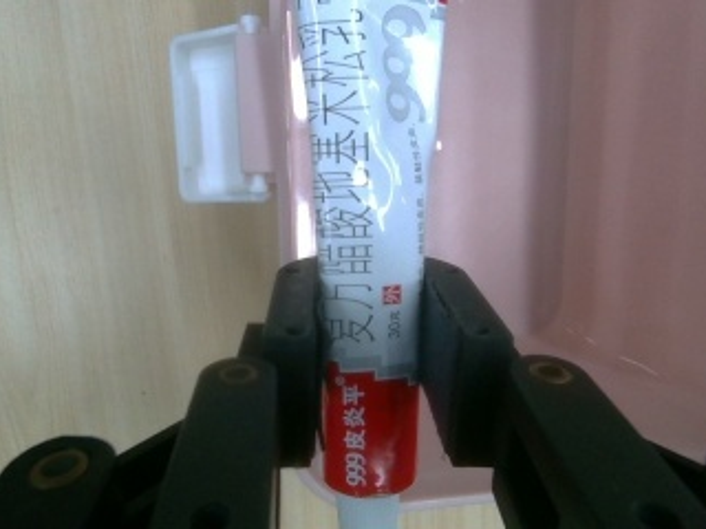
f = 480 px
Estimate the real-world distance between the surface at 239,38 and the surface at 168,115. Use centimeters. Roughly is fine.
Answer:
about 14 cm
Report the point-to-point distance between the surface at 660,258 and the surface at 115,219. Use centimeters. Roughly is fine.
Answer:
about 24 cm
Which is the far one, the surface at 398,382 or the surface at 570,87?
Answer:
the surface at 570,87
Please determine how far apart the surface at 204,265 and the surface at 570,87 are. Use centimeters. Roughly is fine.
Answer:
about 21 cm
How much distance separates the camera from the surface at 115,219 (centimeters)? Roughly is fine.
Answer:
about 23 cm
